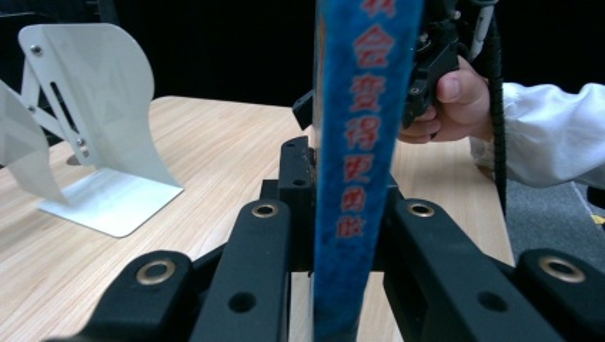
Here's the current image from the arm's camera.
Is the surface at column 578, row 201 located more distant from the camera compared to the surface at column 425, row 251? Yes.
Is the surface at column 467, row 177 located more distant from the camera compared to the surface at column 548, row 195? No.
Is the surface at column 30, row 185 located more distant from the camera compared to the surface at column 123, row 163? No.
